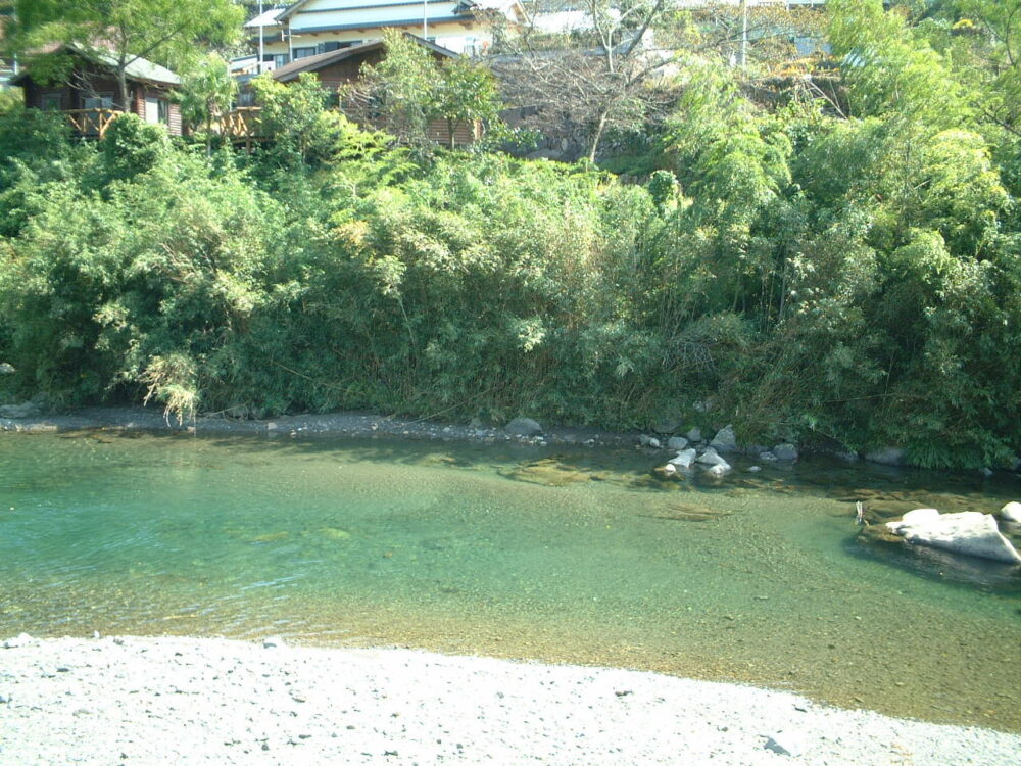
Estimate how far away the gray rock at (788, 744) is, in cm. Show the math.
Edges: (765, 741), (807, 746)
True size ≈ 27.2 cm
Apparent size = √((807 - 765)² + (746 - 741)²) = 42 px
Focal length ≈ 810 px
Distance = focal length · true size / apparent size = 810 · 27.2 / 42 = 524.6 cm
